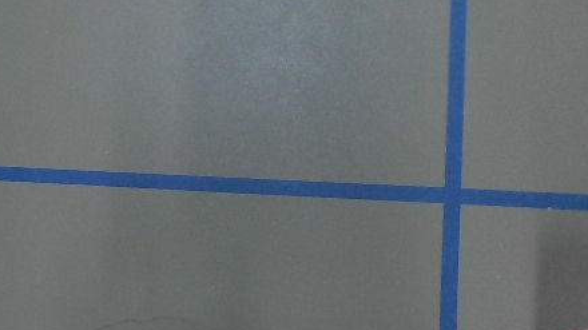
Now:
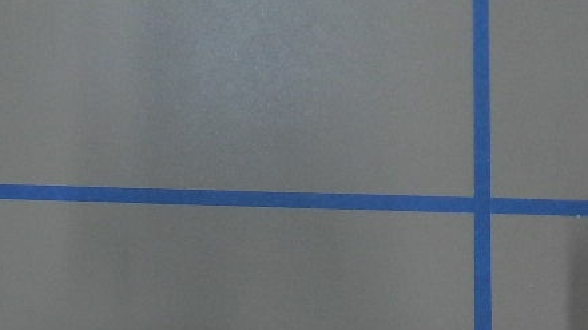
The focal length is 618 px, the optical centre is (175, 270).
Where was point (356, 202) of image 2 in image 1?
[326, 190]
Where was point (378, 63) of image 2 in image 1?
[354, 53]
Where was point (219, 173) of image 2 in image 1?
[193, 158]
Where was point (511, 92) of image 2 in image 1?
[485, 84]
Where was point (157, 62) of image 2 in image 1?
[137, 49]
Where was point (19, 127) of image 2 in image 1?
[2, 111]
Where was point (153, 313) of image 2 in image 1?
[123, 294]
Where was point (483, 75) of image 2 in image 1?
[458, 66]
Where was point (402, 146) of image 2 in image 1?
[375, 135]
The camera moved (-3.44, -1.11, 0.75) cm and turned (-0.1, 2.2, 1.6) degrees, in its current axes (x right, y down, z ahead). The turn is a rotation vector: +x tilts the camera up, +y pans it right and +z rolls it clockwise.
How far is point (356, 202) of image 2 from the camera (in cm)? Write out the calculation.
Match in image 1: (326, 190)
Lens distortion: small
With the camera's turn undone = (326, 190) rotated by (0.1, -2.2, -1.6) degrees = (299, 186)
Disparity in x = 299 - 356 = -57 px
Pixels from centre = 299 - 175 = 124 px
Depth = (focal length * move right - pixels from centre * move ahead) / disparity = (618 * (-3.44) - 124 * 0.75) / (-57) = (-2125.92 - 93) / (-57) = -2218.92 / (-57) = 38.9 cm
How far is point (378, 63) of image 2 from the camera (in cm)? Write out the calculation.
Match in image 1: (354, 53)
Lens distortion: small
With the camera's turn undone = (354, 53) rotated by (0.1, -2.2, -1.6) degrees = (323, 49)
Disparity in x = 323 - 378 = -55 px
Pixels from centre = 323 - 175 = 148 px
Depth = (focal length * move right - pixels from centre * move ahead) / disparity = (618 * (-3.44) - 148 * 0.75) / (-55) = (-2125.92 - 111) / (-55) = -2236.92 / (-55) = 40.7 cm
